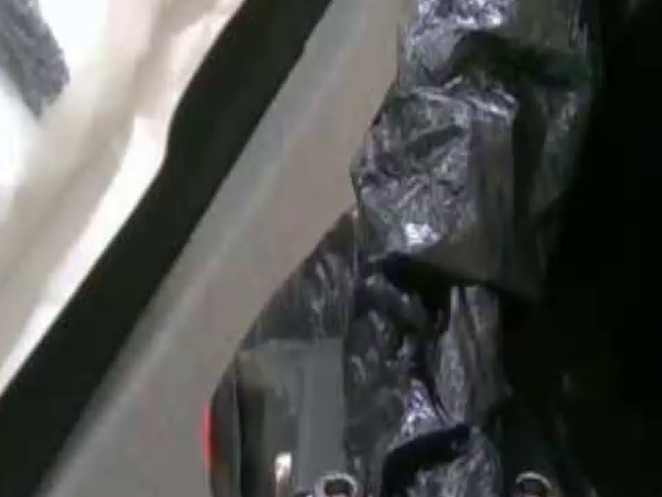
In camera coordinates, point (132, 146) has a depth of 36.6 centimeters.
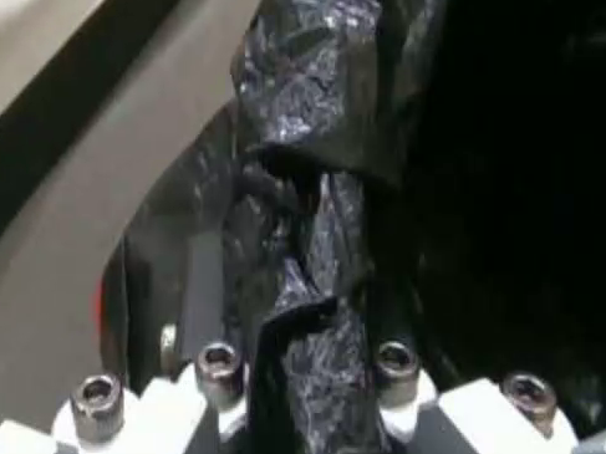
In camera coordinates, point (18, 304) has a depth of 37.4 centimeters.
